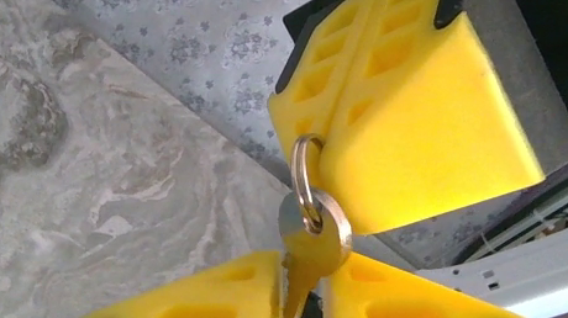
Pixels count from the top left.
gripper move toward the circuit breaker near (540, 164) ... Circuit breaker not visible.
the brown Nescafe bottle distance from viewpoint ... No brown Nescafe bottle visible.
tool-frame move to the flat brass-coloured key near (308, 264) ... 0.1 centimeters right / 0.9 centimeters up / 0.6 centimeters back.
